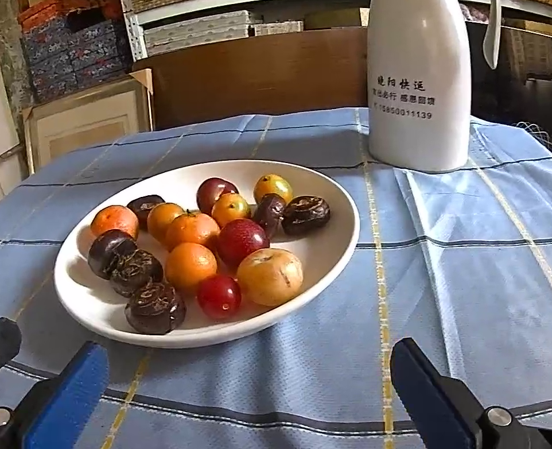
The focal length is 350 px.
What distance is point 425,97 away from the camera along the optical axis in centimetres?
35.9

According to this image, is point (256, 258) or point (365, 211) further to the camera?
point (365, 211)

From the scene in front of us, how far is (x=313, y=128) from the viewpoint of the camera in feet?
1.854

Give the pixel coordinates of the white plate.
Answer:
(329, 249)

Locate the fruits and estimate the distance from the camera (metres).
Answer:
[201, 249], 0.242 metres

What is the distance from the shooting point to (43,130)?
4.023 ft

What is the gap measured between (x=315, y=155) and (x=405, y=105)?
147 millimetres

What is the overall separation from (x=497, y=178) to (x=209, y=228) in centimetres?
34.6

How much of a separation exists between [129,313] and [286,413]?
4.69 inches

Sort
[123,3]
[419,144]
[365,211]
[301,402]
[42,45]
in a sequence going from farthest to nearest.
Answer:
[42,45], [123,3], [419,144], [365,211], [301,402]

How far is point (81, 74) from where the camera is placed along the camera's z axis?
1.247 m

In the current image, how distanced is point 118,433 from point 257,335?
0.110m

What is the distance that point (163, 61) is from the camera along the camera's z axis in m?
1.147

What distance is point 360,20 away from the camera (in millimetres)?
1051

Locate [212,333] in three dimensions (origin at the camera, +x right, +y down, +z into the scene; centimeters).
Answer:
(-3.4, 5.8, 18.0)

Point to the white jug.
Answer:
(418, 70)

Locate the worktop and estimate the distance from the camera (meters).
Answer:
(508, 312), 0.208 meters

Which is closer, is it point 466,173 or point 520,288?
point 520,288

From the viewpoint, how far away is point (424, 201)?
13.48 inches

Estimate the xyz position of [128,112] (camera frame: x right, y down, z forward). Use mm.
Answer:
(-531, -416, 1173)

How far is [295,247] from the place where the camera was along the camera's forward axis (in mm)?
292
